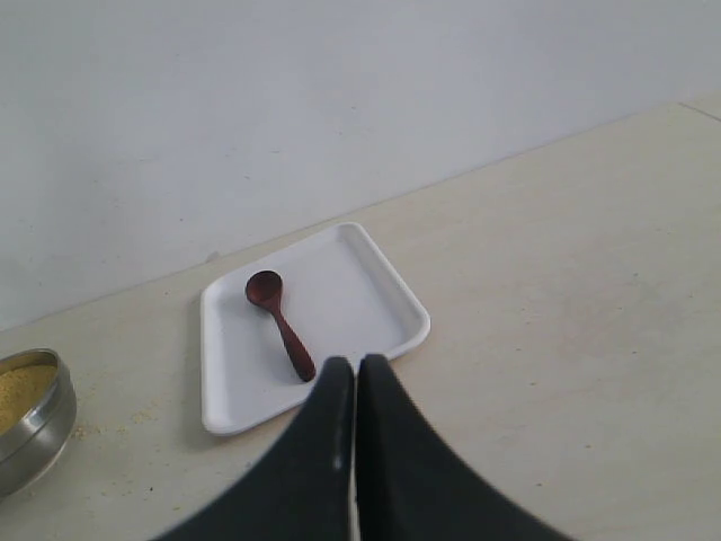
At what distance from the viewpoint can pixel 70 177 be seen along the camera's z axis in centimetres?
64.7

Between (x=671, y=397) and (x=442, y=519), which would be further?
(x=671, y=397)

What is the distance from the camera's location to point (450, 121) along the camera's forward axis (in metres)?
0.641

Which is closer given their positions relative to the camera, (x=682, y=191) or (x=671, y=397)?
(x=671, y=397)

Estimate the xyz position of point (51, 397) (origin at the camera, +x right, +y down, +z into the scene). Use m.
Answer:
(-0.244, 0.120, 0.446)

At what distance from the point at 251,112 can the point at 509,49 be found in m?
0.290

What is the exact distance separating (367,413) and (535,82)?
606 mm

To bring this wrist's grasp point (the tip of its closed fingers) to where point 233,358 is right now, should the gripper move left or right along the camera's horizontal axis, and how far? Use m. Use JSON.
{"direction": "left", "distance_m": 0.113}

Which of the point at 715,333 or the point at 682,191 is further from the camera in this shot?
the point at 682,191

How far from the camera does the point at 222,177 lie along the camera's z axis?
0.659 m

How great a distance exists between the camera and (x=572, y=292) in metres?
0.433

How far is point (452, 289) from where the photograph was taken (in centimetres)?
48.9

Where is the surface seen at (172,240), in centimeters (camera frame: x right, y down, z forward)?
(-23.2, -0.8, 69.7)

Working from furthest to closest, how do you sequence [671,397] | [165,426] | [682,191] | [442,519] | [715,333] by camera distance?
[682,191]
[165,426]
[715,333]
[671,397]
[442,519]

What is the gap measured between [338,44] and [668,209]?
14.02 inches

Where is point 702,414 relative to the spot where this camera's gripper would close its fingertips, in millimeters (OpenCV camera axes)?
(192, 61, 192)

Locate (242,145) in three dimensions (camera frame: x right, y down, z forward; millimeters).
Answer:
(-133, -116, 641)

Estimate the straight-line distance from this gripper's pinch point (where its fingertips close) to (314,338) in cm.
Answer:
37.8

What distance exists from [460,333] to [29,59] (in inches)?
20.14

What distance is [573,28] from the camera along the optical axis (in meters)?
0.596

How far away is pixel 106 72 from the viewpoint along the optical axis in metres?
0.588

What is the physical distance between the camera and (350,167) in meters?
0.663

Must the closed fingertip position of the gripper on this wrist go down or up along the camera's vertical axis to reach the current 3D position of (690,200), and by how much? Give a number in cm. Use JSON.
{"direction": "up", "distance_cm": 7.2}

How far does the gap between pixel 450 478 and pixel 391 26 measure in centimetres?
57.1

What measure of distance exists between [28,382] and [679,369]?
20.50 inches

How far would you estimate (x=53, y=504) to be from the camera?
0.426 meters

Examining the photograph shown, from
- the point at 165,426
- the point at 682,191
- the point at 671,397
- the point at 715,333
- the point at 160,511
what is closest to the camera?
the point at 671,397
